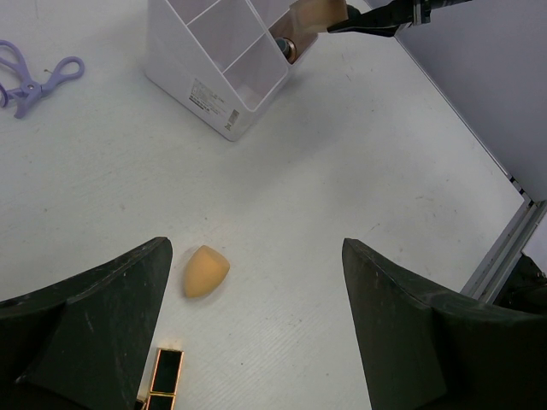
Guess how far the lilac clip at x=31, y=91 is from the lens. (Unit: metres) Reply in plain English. 0.346 meters or so.
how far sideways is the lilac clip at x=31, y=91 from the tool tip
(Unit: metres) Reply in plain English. That's 0.243 meters left.
